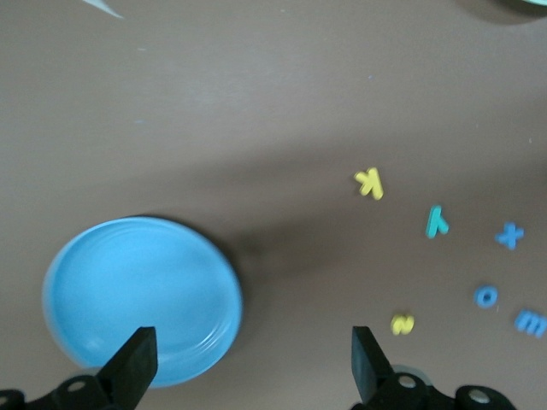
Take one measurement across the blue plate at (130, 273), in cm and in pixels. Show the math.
Physical span ~ 19.9 cm
Edge pixels: (48, 271), (238, 326)
Apparent span = sqrt((238 - 48)**2 + (326 - 271)**2) = 198 px
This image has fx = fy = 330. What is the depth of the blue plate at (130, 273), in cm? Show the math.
Distance = focal length * physical span / apparent span = 330 * 19.9 / 198 = 33.2 cm
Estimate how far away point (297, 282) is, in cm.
37.5
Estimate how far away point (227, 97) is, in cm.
32.2
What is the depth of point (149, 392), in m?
0.40
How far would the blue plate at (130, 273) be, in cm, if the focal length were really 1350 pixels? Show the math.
Distance = focal length * physical span / apparent span = 1350 * 19.9 / 198 = 135.7 cm
